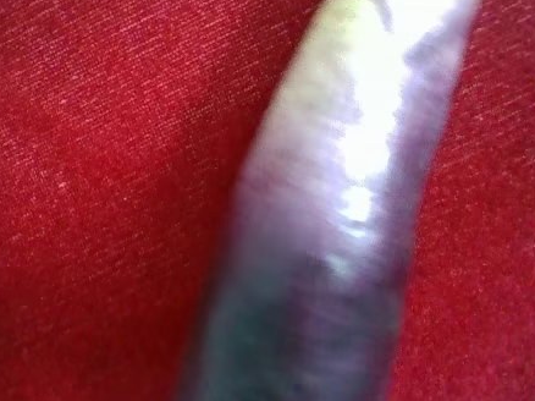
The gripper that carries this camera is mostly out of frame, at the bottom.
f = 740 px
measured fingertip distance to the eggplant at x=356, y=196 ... 5.3 cm
